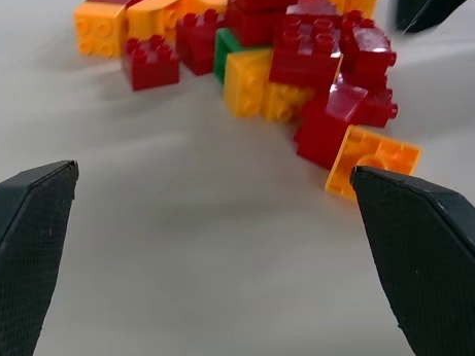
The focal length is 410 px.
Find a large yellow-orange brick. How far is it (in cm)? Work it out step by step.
Position in the image: (100, 29)
Edges: (99, 3), (99, 55)
Apparent size = 55 - 3 = 52 px
Physical size ≈ 3.6 cm
Depth = focal length · physical size / apparent size = 410 · 3.6 / 52 = 28.4 cm
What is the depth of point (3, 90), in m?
0.27
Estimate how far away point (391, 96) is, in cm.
23.5
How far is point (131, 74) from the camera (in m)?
0.26
